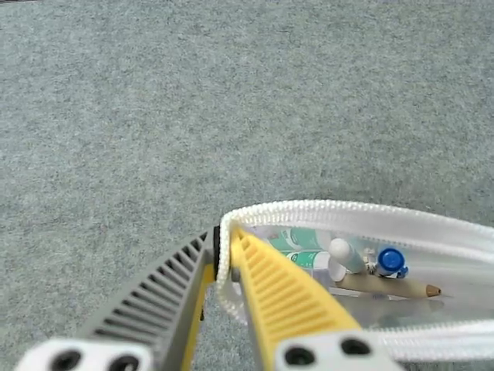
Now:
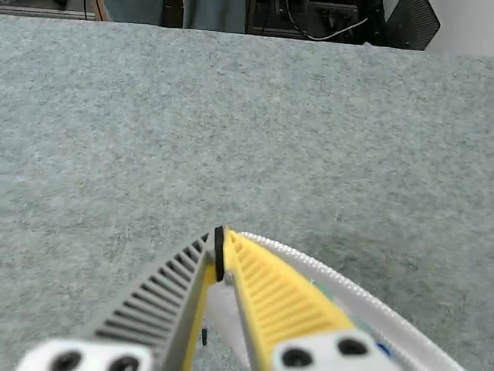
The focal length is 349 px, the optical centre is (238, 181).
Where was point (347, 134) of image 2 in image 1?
[323, 85]
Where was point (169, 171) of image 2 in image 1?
[141, 151]
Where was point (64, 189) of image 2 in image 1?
[35, 186]
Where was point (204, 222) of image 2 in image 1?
[185, 199]
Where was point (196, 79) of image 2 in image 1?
[157, 49]
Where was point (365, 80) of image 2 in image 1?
[336, 25]
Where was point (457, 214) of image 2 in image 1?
[443, 152]
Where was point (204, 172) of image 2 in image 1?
[178, 147]
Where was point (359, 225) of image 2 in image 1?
[344, 178]
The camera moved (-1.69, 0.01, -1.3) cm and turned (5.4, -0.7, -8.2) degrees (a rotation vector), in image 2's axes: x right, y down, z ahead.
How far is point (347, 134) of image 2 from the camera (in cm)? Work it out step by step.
Match in image 1: (323, 85)
Lens distortion: small
With the camera's turn undone = (323, 85) rotated by (-5.4, 0.7, 8.2) degrees = (336, 132)
Parallax in x = 336 - 347 = -11 px
Pixels from centre = 336 - 238 = 98 px
Depth = (focal length * move right - pixels from centre * move ahead) / parallax = (349 * (-1.69) - 98 * (-1.3)) / (-11) = (-589.81 - (-127.4)) / (-11) = -462.41 / (-11) = 42.0 cm
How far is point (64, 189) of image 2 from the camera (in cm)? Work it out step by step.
Match in image 1: (35, 186)
Lens distortion: small
With the camera's turn undone = (35, 186) rotated by (-5.4, 0.7, 8.2) degrees = (39, 190)
Parallax in x = 39 - 64 = -25 px
Pixels from centre = 39 - 238 = -199 px
Depth = (focal length * move right - pixels from centre * move ahead) / parallax = (349 * (-1.69) - (-199) * (-1.3)) / (-25) = (-589.81 - 258.7) / (-25) = -848.51 / (-25) = 33.9 cm
